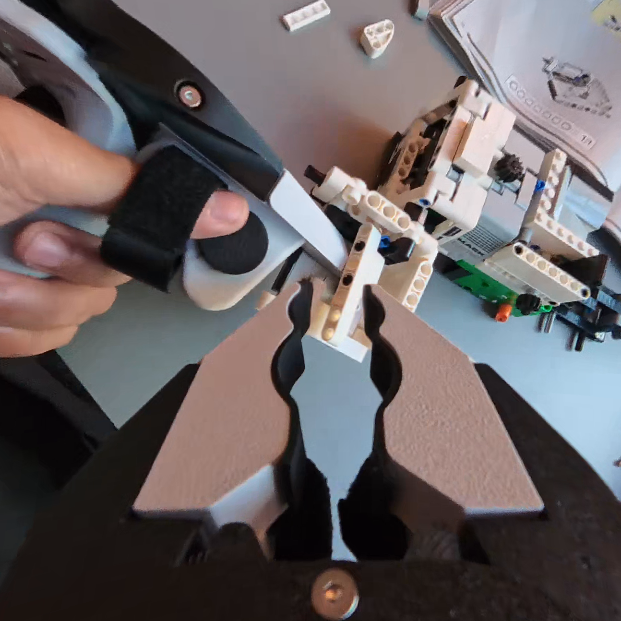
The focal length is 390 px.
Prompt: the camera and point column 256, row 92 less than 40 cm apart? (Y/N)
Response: Y

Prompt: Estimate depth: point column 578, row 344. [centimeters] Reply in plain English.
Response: Seen from the camera, point column 578, row 344 lies at a depth of 26.9 cm.

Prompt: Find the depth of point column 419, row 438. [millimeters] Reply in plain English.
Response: Looking through the camera, point column 419, row 438 is about 73 mm away.

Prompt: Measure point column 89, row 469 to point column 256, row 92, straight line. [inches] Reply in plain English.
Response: The actual distance between point column 89, row 469 and point column 256, row 92 is close to 8.8 in.

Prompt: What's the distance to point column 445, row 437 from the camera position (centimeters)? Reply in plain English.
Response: Point column 445, row 437 lies at roughly 7.2 cm from the camera.

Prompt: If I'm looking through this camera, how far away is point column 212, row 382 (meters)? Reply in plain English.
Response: The camera is separated from point column 212, row 382 by 0.090 m.

